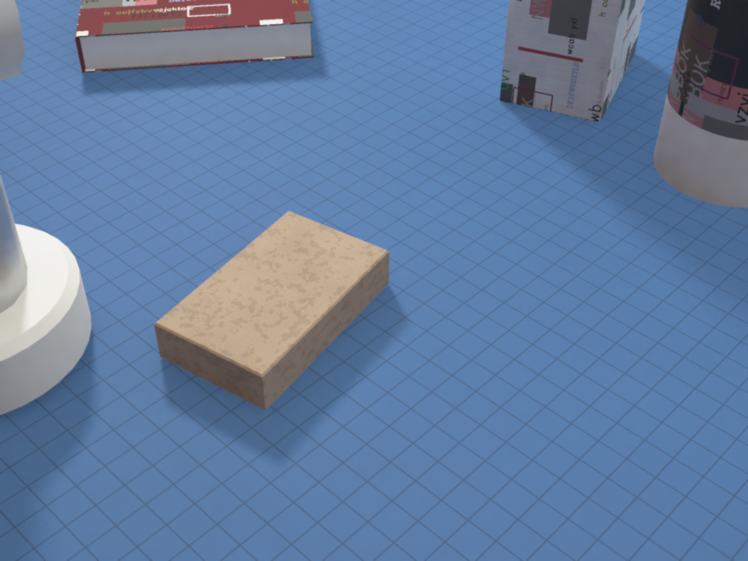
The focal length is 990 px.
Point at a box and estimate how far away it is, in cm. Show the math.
Location: (273, 308)
Opposite edges: (229, 260), (323, 351)
Apparent span = sqrt((323 - 229)**2 + (351 - 260)**2) = 131 px
Real span ~ 6.1 cm
Depth = focal length * real span / apparent span = 990 * 6.1 / 131 = 46.1 cm
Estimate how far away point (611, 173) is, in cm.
53.6
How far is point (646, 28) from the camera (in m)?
0.668
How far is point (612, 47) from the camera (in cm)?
54.4
